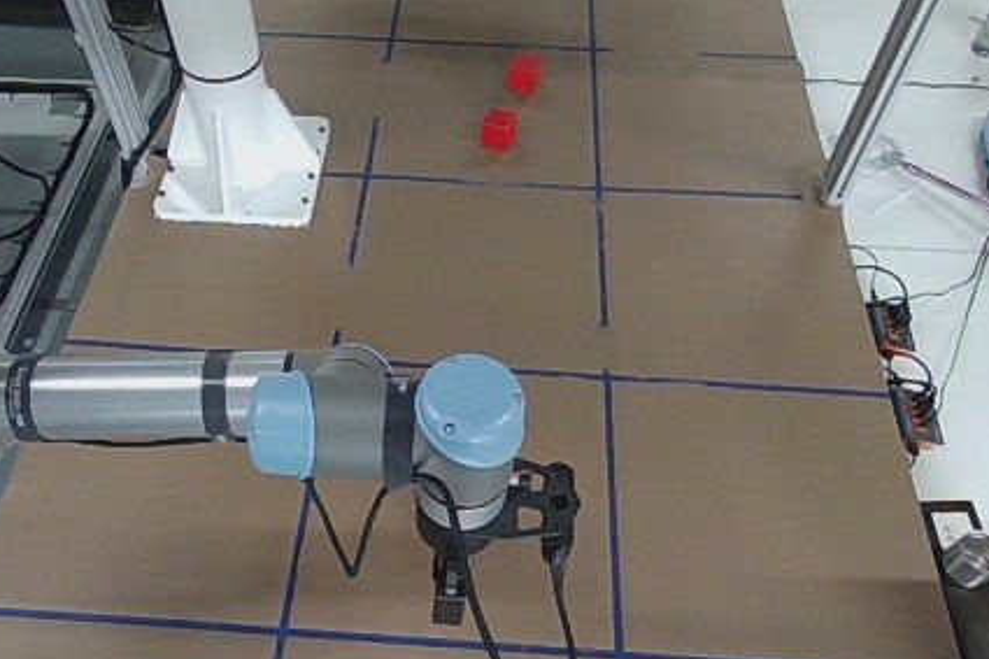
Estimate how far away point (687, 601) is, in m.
1.048
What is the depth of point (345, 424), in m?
0.596
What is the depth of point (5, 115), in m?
2.739
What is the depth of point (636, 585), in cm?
105.7
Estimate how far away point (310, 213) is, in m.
1.422
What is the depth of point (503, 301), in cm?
131.8
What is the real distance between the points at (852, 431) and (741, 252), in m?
0.358
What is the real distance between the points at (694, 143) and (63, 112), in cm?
213.9
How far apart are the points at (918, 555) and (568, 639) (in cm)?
46.2
